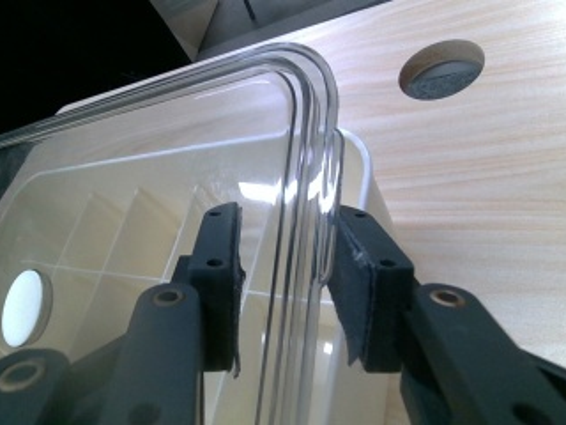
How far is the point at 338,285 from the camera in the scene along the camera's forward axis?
0.094m

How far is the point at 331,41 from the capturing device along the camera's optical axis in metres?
0.315

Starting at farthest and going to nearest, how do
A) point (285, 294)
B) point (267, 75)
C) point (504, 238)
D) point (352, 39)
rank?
point (352, 39) > point (504, 238) > point (267, 75) > point (285, 294)

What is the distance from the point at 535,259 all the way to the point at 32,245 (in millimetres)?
312

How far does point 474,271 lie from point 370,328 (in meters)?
0.130

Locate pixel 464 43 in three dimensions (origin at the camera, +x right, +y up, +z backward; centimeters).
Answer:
(11.4, 10.7, -25.2)

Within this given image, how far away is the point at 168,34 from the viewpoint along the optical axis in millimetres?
1273

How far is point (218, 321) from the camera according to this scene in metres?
0.075

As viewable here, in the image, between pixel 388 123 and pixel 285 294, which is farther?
pixel 388 123

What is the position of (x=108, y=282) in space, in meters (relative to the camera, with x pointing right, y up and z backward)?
(-0.111, -0.044, -0.236)

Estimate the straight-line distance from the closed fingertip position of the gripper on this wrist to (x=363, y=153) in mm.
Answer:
46

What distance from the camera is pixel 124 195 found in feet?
0.872

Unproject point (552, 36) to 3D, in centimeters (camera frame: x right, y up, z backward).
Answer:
(14.8, 9.7, -22.4)

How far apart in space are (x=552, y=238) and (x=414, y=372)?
0.470ft

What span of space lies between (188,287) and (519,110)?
0.696 ft

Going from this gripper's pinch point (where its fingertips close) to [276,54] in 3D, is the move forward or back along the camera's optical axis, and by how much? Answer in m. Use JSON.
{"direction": "forward", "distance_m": 0.029}

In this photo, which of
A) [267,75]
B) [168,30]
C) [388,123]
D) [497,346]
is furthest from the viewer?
[168,30]

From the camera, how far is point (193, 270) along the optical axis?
74 mm

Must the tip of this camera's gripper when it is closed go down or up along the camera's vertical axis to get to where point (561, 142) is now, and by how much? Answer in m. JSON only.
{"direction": "up", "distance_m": 0.040}

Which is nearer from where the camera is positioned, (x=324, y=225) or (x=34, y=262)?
(x=324, y=225)

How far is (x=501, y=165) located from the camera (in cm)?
20.4

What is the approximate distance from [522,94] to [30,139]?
0.306 meters

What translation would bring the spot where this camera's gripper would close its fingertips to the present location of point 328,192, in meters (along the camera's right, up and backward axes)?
(0.014, 0.012, -0.001)

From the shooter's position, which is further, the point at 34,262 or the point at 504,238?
the point at 34,262

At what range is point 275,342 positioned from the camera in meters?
0.097

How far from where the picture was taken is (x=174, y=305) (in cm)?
6.6
